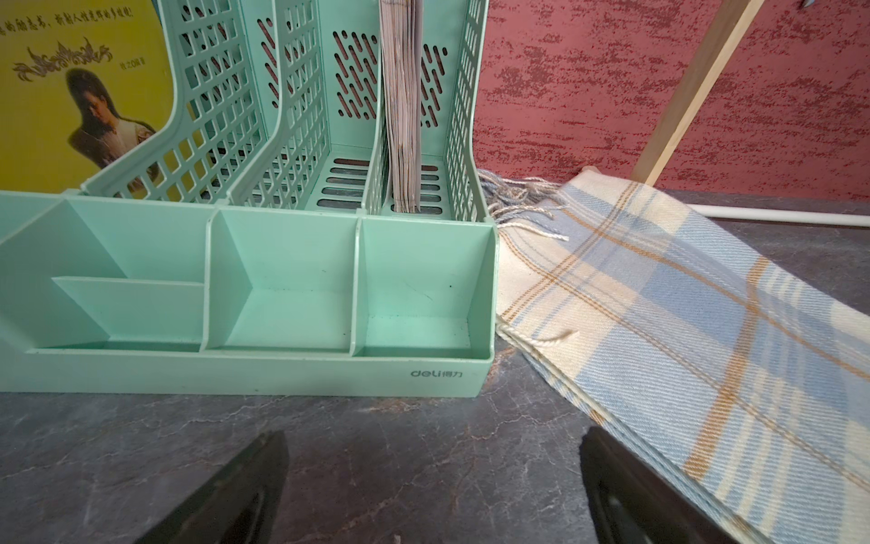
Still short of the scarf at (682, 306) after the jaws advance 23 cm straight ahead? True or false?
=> false
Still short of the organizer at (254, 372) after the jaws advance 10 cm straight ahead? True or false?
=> false
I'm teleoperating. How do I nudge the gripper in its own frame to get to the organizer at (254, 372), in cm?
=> The gripper should go 10.2 cm to the left, 4.0 cm down and 6.9 cm forward.
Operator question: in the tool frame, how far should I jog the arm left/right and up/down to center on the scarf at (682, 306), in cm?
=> To center the scarf at (682, 306) on the tool axis, the gripper moves 22.1 cm to the right and 6.0 cm down.
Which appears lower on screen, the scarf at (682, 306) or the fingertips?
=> The fingertips are lower in the frame.
